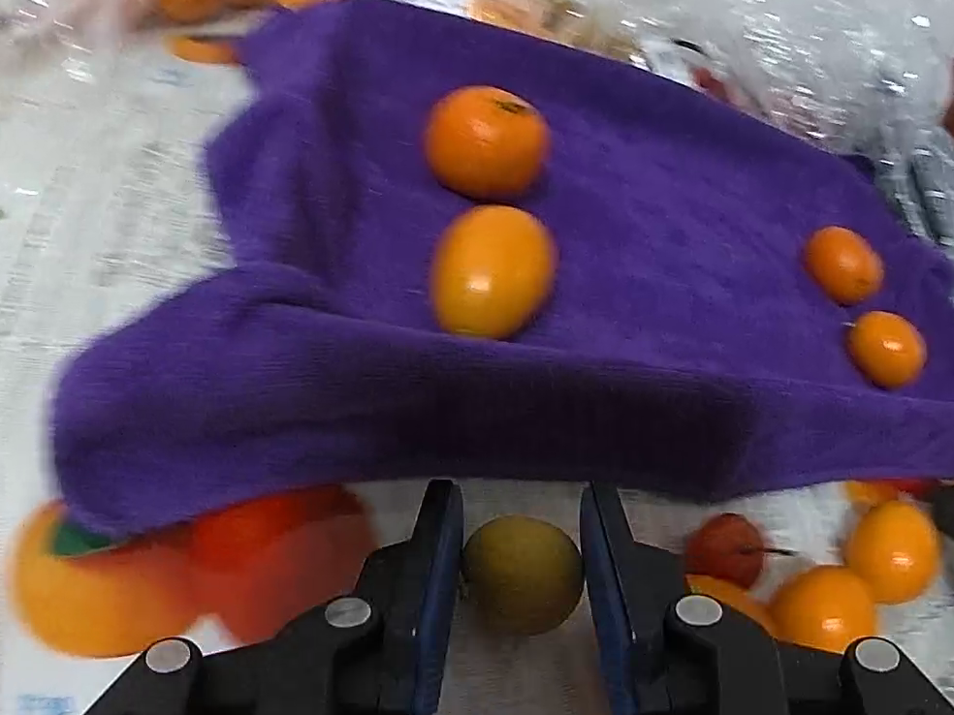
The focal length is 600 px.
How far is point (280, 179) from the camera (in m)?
0.139
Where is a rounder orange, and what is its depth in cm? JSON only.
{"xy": [483, 144], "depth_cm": 19.1}
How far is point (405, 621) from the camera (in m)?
0.077
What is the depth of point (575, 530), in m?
0.147
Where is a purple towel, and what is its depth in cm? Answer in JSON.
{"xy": [623, 367], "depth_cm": 13.6}
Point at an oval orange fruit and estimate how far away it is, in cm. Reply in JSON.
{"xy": [887, 345], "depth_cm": 22.4}
